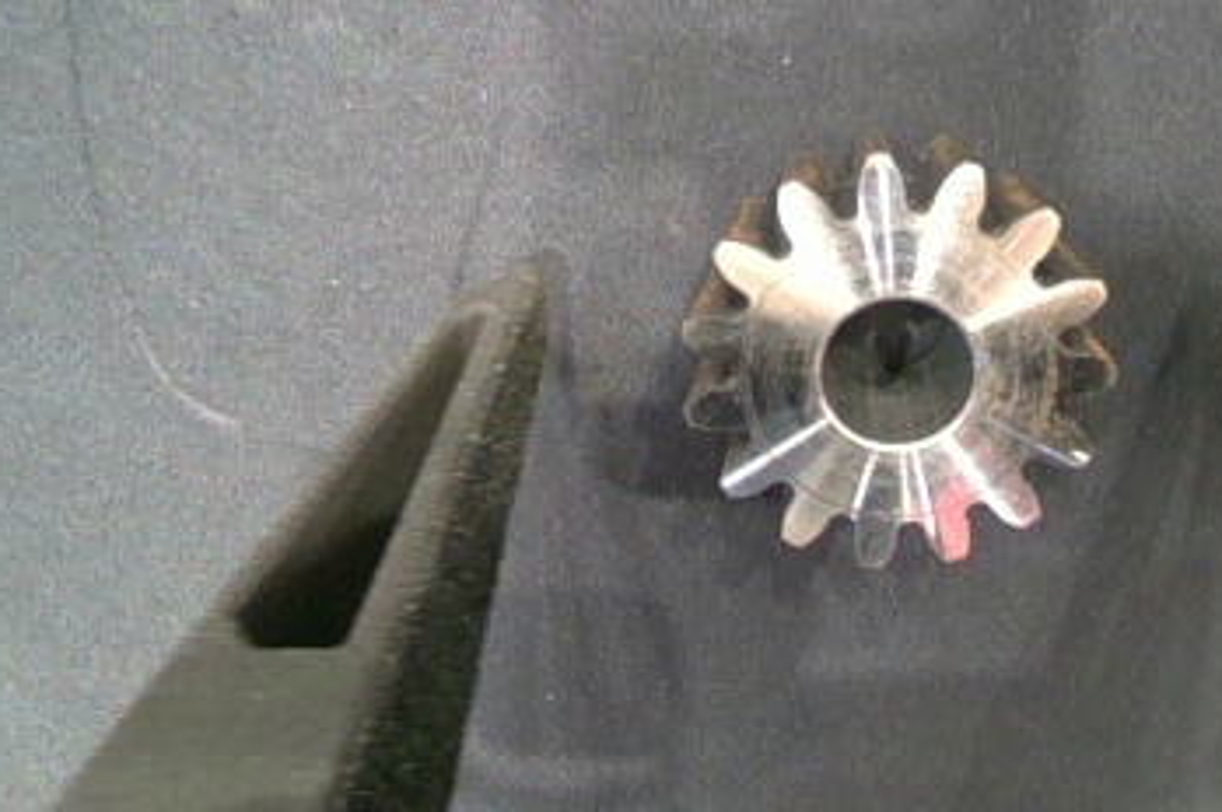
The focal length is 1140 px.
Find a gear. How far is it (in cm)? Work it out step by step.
Position in the image: (887, 337)
Edges: (702, 370), (1092, 336)
Apparent span = sqrt((1092 - 702)^2 + (370 - 336)^2) = 391 px
Physical span ≈ 4.0 cm
Depth = focal length * physical span / apparent span = 1140 * 4.0 / 391 = 11.7 cm
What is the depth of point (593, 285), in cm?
13.5
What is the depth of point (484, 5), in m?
0.126
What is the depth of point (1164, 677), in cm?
14.8
